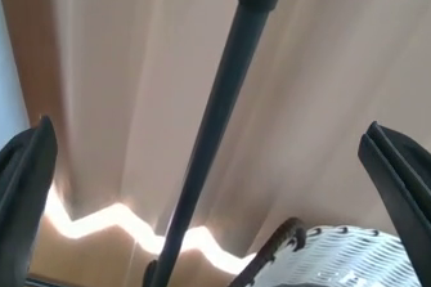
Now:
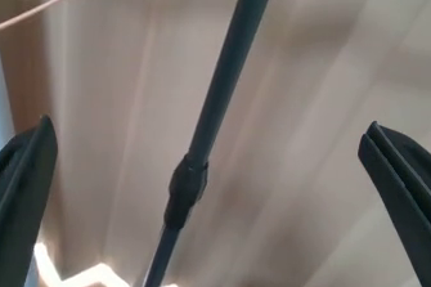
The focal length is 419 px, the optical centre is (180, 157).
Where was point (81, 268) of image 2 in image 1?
[95, 208]
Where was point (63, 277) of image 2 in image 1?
[74, 218]
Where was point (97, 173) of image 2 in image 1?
[115, 62]
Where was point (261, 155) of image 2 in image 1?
[332, 26]
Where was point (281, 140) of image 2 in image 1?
[360, 1]
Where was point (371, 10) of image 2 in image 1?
out of view
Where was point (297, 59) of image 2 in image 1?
out of view
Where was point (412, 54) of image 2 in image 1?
out of view
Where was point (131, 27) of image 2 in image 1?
out of view
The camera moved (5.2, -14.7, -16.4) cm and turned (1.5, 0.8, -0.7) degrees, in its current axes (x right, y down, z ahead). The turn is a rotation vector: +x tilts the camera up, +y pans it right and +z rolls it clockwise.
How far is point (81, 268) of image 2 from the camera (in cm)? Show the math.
Match in image 1: (95, 208)
Lens distortion: small
Without the rotation = (95, 208) rotated by (-1.5, -0.8, 0.7) degrees = (88, 218)
Disparity in y = 218 - 268 = -50 px
Pixels from centre = 218 - 157 = 61 px
Depth = (focal length * move down - pixels from centre * move ahead) / disparity = (419 * (-14.7) - 61 * (-16.4)) / (-50) = (-6159.3 - (-1000.4)) / (-50) = -5158.9 / (-50) = 103.2 cm
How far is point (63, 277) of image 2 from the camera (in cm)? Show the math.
Match in image 1: (74, 218)
Lens distortion: small
Without the rotation = (74, 218) rotated by (-1.5, -0.8, 0.7) degrees = (66, 228)
Disparity in y = 228 - 277 = -49 px
Pixels from centre = 228 - 157 = 71 px
Depth = (focal length * move down - pixels from centre * move ahead) / disparity = (419 * (-14.7) - 71 * (-16.4)) / (-49) = (-6159.3 - (-1164.4)) / (-49) = -4994.9 / (-49) = 101.9 cm
